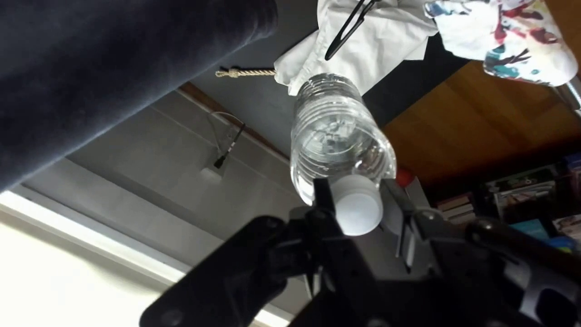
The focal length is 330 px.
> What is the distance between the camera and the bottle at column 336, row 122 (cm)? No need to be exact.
That's 20 centimetres.
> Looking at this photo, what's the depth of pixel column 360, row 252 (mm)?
98 millimetres or so.
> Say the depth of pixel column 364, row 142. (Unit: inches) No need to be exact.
Looks like 8 inches.
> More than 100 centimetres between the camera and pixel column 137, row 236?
no
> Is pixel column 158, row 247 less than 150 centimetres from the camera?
yes
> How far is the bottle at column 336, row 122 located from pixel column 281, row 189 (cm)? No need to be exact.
approx 118 centimetres
